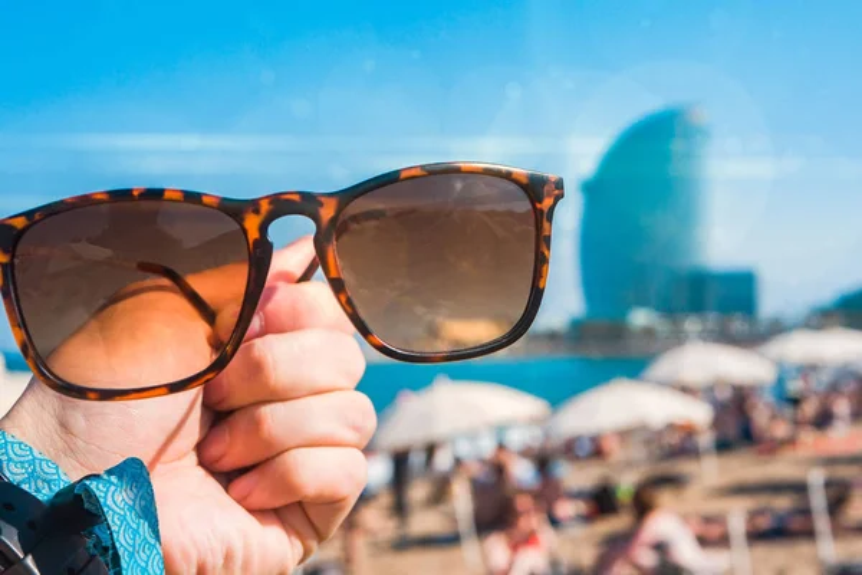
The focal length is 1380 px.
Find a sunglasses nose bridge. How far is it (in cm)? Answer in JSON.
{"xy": [303, 207], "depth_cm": 32.5}
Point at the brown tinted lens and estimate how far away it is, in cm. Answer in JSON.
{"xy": [131, 291], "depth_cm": 32.1}
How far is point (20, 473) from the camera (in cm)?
30.9
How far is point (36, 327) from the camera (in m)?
0.32
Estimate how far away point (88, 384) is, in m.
0.32
